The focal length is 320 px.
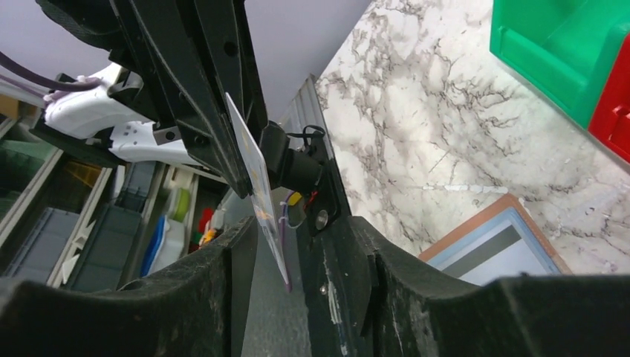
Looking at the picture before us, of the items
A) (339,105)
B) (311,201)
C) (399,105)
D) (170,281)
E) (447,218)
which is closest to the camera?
(170,281)

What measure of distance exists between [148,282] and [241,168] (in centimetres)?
9.4

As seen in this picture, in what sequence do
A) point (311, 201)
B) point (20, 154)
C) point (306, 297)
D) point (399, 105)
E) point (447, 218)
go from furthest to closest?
point (20, 154) → point (311, 201) → point (306, 297) → point (399, 105) → point (447, 218)

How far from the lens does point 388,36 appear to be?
1.638 ft

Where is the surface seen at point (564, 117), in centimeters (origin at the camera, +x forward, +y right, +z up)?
(24.4, 19.0, 4.8)

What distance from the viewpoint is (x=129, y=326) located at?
0.163 ft

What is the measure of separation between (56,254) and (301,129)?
1.910 metres

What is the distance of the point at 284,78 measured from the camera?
0.718 meters

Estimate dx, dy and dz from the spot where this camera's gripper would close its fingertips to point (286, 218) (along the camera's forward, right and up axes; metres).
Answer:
(0.440, -0.050, -0.050)

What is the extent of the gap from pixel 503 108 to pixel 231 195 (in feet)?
2.594

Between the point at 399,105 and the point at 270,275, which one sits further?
the point at 270,275

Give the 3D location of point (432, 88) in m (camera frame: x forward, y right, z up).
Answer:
(0.378, 0.135, 0.108)

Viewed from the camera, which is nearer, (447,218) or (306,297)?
(447,218)

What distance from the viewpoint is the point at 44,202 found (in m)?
2.008

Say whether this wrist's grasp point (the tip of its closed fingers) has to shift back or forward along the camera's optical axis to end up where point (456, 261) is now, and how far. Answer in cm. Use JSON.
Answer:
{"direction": "forward", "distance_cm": 12.2}

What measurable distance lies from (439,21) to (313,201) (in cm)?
30.6

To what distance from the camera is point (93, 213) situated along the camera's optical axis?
204.7 cm

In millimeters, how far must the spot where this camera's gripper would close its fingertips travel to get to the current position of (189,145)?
107

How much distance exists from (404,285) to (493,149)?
0.266 m

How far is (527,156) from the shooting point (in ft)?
0.849

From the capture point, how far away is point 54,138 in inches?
16.83

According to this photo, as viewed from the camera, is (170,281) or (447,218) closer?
(170,281)

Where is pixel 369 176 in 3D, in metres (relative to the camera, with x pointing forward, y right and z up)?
(0.426, 0.069, 0.005)

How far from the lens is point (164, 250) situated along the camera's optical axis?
6.862 ft

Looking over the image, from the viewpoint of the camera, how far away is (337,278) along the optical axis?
0.411 meters

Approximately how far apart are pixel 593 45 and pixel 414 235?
0.212m

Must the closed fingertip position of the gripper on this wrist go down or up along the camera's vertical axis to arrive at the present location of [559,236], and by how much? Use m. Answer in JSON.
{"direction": "down", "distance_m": 0.021}
